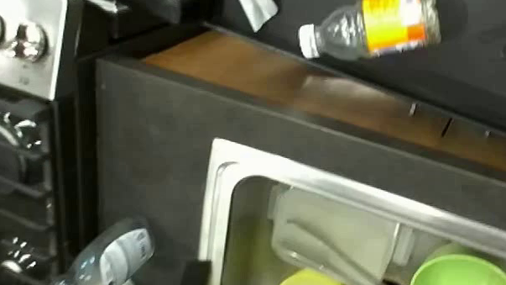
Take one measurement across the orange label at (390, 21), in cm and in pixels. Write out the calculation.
Physical size ~ 6.0 cm
Edge pixels: (365, 25), (422, 17)
Size in the image = sqrt((422 - 365)**2 + (25 - 17)**2) = 58 px
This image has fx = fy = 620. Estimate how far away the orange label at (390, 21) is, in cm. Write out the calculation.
Depth = focal length * physical size / size in the image = 620 * 6.0 / 58 = 64.1 cm
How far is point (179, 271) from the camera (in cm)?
96.5
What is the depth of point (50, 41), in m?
0.778
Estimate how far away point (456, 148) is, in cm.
73.3
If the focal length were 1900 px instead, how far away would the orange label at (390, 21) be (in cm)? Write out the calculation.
Depth = focal length * physical size / size in the image = 1900 * 6.0 / 58 = 196.6 cm
